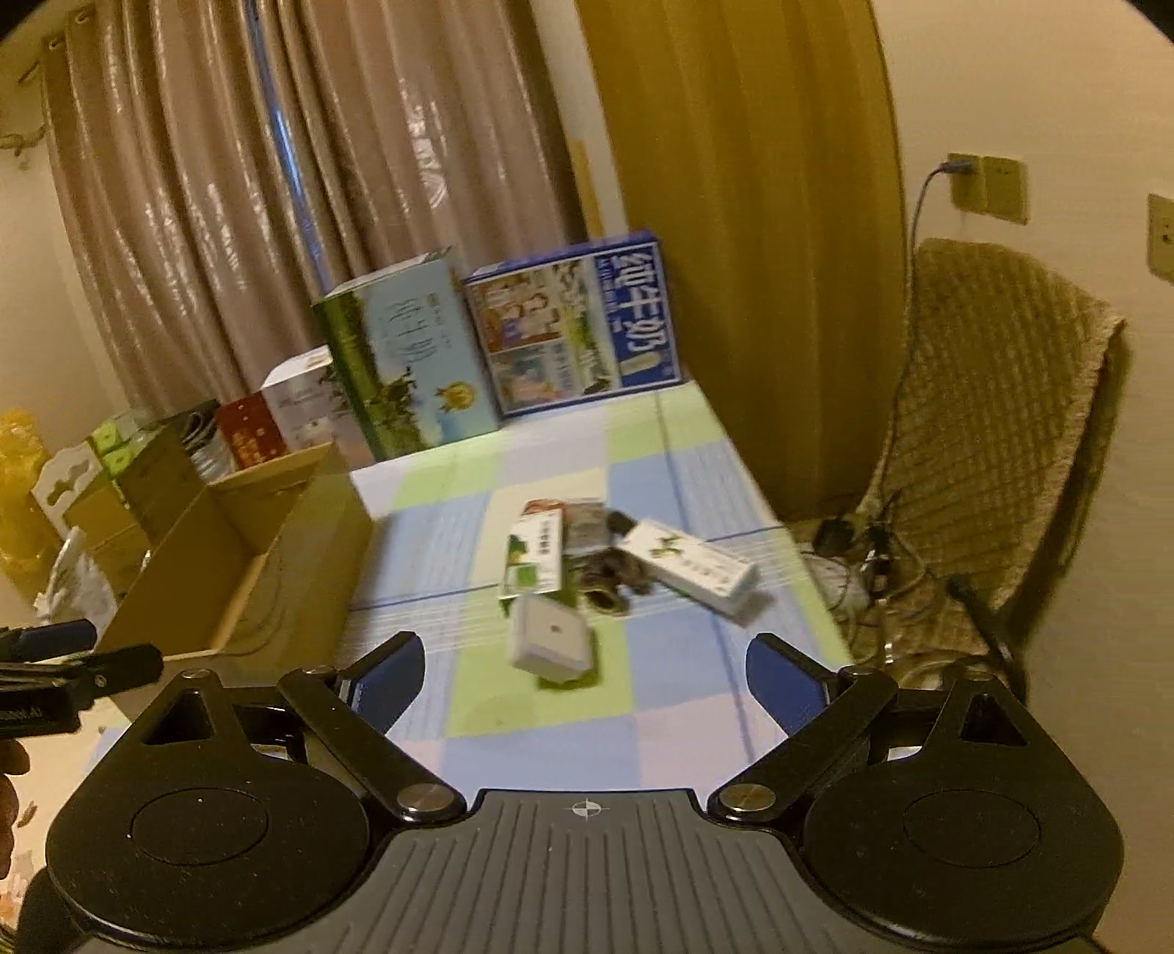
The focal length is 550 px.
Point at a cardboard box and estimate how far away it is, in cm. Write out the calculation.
Position in the image: (572, 326)
Opposite edges: (482, 342), (668, 305)
Apparent size = sqrt((668 - 482)^2 + (342 - 305)^2) = 190 px
Real size: about 27.4 cm
Depth = focal length * real size / apparent size = 550 * 27.4 / 190 = 79.3 cm
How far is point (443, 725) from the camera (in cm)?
40.5
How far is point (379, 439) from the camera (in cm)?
79.8
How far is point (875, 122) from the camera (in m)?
0.660
